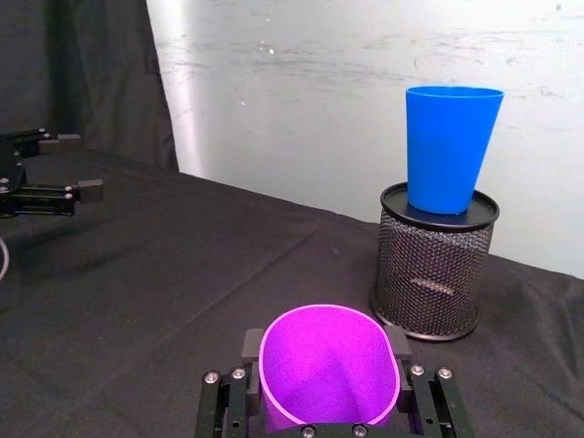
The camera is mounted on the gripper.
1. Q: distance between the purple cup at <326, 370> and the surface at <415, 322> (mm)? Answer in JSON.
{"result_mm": 150}
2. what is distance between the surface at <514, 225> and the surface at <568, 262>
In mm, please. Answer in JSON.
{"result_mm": 100}
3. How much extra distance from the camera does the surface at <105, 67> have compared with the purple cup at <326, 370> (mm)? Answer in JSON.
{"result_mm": 658}
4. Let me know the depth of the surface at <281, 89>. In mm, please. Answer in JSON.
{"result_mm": 826}
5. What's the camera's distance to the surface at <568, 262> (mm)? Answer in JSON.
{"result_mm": 640}
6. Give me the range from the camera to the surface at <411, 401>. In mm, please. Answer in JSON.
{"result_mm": 138}
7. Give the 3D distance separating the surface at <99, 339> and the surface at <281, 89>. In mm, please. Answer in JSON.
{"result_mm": 657}
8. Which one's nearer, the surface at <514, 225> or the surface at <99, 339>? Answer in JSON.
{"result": "surface at <99, 339>"}
